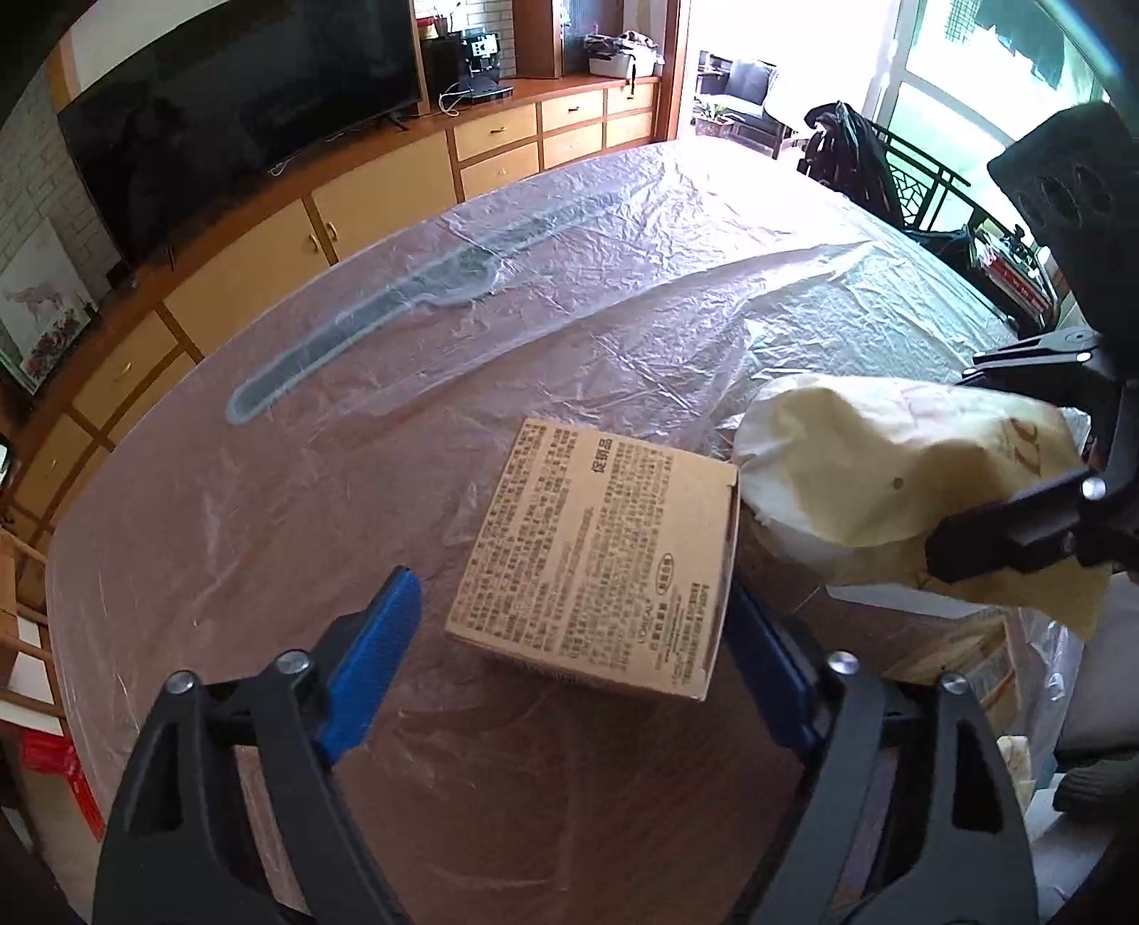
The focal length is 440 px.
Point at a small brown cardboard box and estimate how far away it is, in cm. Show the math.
Position in the image: (598, 556)
Edges: (480, 527), (727, 588)
Size in the image = sqrt((727 - 480)^2 + (588 - 527)^2) = 254 px
Real size ≈ 5.4 cm
Depth = focal length * real size / size in the image = 440 * 5.4 / 254 = 9.4 cm
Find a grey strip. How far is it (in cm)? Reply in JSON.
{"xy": [371, 328], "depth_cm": 18.8}
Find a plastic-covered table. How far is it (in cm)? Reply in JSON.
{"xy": [497, 299], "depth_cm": 19.5}
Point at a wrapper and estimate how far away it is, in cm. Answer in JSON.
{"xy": [905, 477], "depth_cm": 7.6}
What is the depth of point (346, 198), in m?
1.112
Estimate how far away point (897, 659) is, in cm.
11.2
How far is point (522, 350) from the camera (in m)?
0.178
